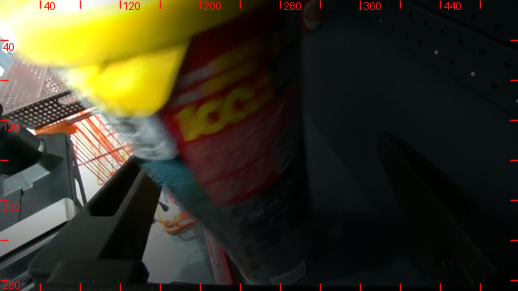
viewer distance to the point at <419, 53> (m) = 0.337
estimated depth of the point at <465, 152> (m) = 0.251
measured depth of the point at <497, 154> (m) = 0.245
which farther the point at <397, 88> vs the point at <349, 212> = point at <397, 88>
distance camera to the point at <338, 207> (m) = 0.240
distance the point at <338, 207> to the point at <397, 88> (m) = 0.174
